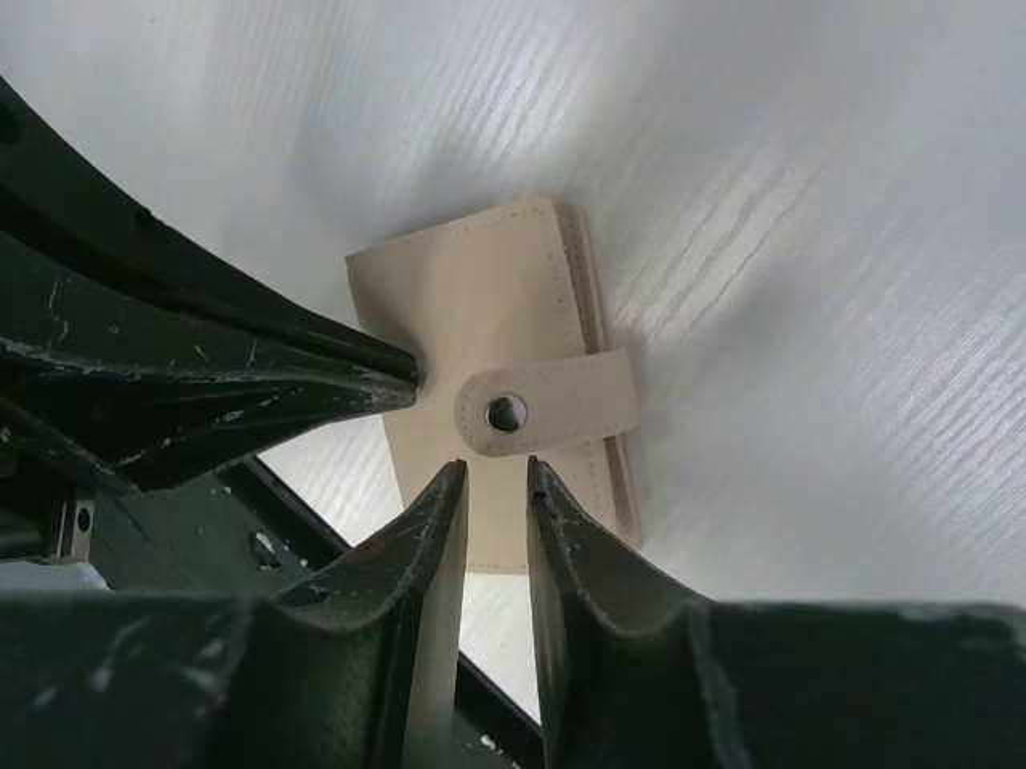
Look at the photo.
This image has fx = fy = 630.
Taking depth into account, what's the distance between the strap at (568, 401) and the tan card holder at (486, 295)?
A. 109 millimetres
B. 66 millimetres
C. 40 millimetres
C. 40 millimetres
